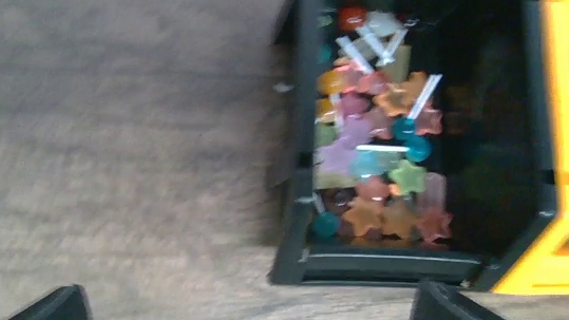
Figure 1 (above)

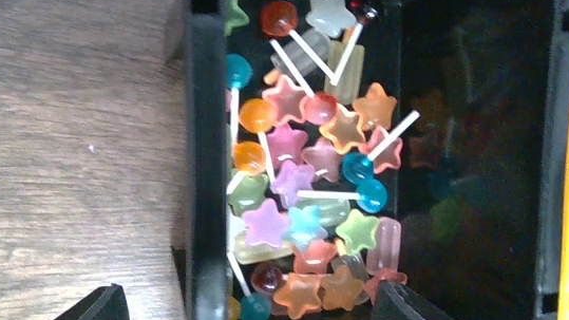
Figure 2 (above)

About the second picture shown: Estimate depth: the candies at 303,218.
Estimated at 18.2 cm.
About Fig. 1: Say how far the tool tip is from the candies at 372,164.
My estimate: 16.9 cm.
